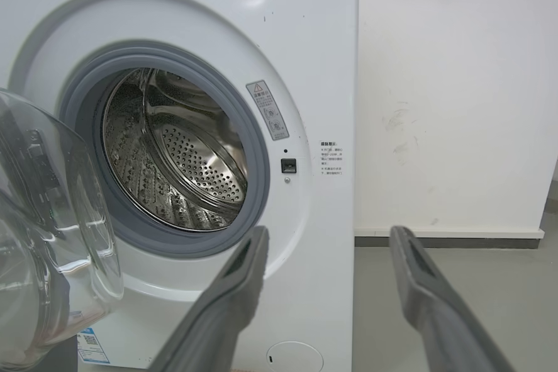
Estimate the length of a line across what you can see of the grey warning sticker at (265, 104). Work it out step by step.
Real size ≈ 8.2 cm
Edge pixels: (255, 82), (282, 138)
Apparent size = √((282 - 255)² + (138 - 82)²) = 62 px
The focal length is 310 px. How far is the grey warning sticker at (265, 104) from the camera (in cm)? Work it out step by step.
Distance = focal length × real size / apparent size = 310 × 8.2 / 62 = 41.0 cm
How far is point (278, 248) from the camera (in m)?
0.530
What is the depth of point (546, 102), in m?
0.901
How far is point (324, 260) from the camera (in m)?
0.514
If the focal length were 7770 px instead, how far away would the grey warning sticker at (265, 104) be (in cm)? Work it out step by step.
Distance = focal length × real size / apparent size = 7770 × 8.2 / 62 = 1027.6 cm
